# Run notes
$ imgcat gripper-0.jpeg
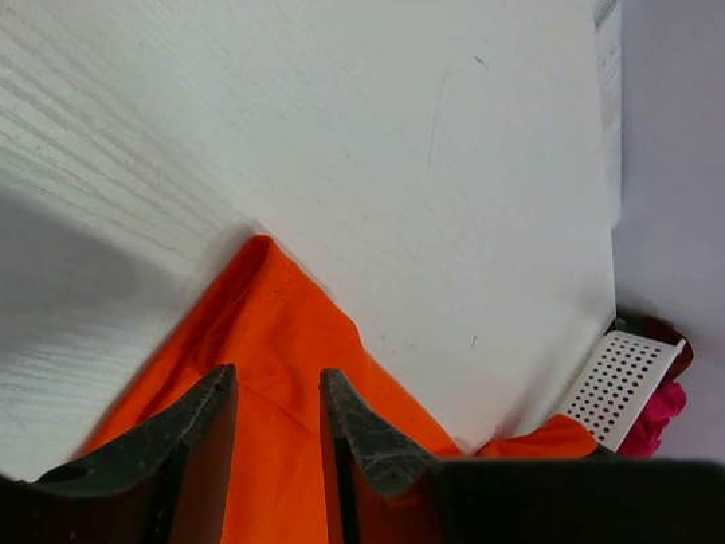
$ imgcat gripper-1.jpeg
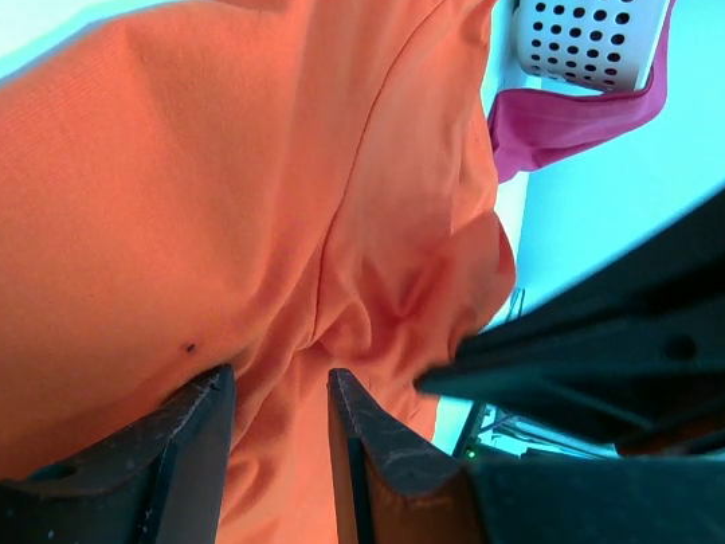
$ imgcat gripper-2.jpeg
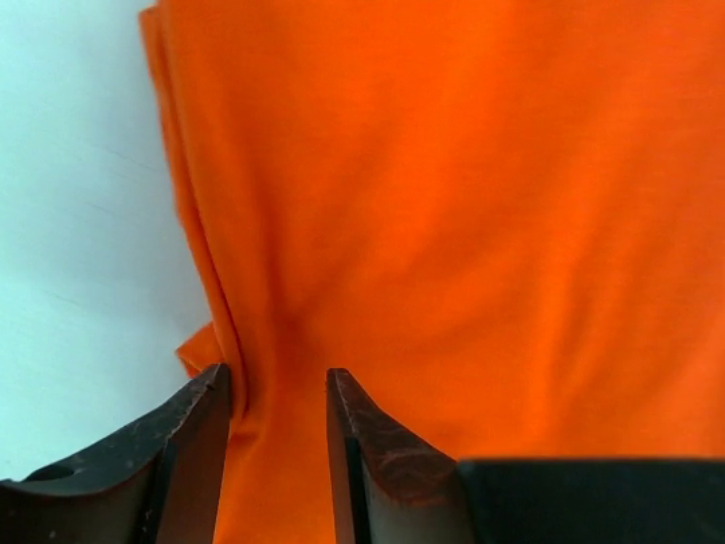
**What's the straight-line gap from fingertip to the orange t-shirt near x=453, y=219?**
About 7.3 centimetres.

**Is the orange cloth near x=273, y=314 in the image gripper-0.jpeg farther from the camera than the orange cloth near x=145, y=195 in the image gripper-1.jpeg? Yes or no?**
Yes.

